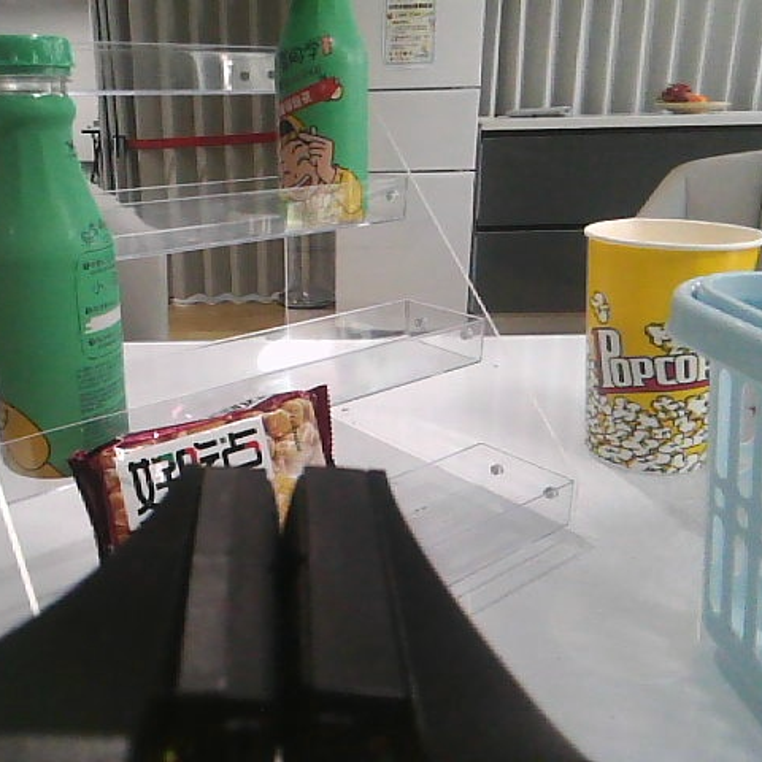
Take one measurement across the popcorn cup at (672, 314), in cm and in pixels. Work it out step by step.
True span ≈ 19.6 cm
Opposite edges: (666, 472), (676, 220)
Span in the image = sqrt((676 - 666)^2 + (472 - 220)^2) = 252 px
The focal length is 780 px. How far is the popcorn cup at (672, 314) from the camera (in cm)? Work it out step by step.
Distance = focal length * true span / span in the image = 780 * 19.6 / 252 = 60.7 cm
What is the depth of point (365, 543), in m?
0.09
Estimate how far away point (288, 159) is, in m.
0.55
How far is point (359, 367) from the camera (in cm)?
48.7
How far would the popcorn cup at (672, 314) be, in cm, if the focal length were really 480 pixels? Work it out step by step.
Distance = focal length * true span / span in the image = 480 * 19.6 / 252 = 37.3 cm
